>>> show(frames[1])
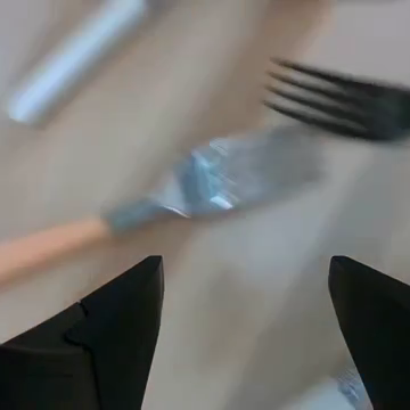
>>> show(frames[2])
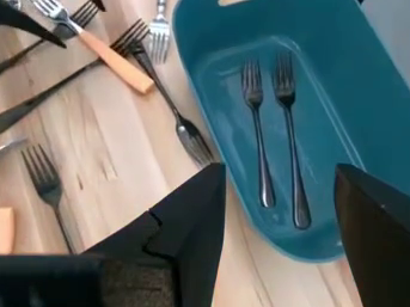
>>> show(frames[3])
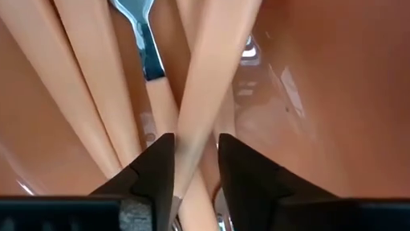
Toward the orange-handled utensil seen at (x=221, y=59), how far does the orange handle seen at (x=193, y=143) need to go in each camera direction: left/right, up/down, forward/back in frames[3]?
right: 1.0 cm, up: 3.4 cm and back: 1.1 cm
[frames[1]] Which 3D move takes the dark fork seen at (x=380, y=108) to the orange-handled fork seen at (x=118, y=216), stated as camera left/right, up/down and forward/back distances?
left: 10.2 cm, down: 4.0 cm and forward: 2.1 cm
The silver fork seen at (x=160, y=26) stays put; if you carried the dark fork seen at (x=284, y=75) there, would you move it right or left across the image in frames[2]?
left
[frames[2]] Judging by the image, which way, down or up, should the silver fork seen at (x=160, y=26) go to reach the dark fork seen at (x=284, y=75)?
down
